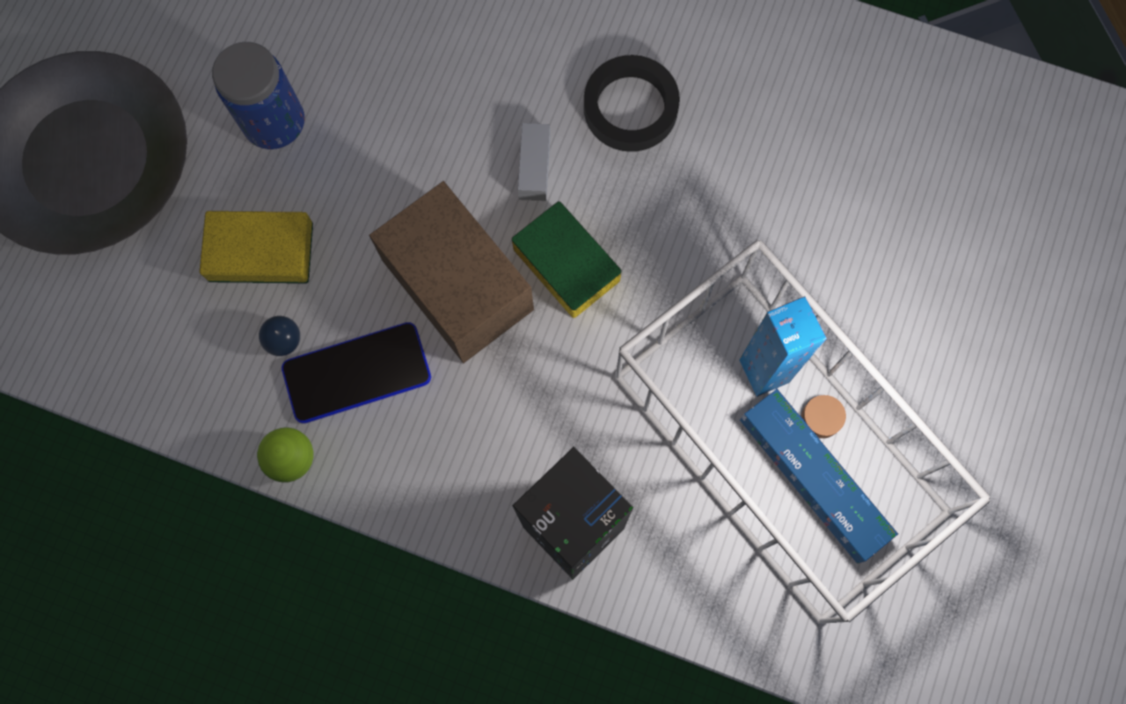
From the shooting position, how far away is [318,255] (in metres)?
1.26

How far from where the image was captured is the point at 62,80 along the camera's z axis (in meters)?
1.30

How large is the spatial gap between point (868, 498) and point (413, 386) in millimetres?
482

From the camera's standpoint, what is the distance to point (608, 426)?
1210 millimetres

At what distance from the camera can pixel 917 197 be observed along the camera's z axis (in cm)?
126.8

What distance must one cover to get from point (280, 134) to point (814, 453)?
66.6 cm

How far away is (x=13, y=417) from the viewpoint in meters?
1.88

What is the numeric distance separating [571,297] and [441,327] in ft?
0.47

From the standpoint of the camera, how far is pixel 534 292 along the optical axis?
124.7 centimetres

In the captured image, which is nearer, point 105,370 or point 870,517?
point 870,517

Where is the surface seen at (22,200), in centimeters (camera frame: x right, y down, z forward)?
(-59.9, -16.8, 127.2)

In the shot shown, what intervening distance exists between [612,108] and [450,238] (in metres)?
0.27

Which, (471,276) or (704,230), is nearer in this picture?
(471,276)

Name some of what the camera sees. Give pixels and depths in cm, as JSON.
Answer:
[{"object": "block", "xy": [534, 162], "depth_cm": 125.2}, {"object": "sponge", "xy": [566, 259], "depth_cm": 121.8}]

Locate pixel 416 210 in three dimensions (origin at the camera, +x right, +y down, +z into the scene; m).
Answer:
(-0.151, -0.145, 1.180)

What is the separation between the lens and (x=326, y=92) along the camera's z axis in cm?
130.7

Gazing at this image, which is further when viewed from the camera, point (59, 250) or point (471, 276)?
point (59, 250)

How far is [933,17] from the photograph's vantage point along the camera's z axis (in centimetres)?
203.7
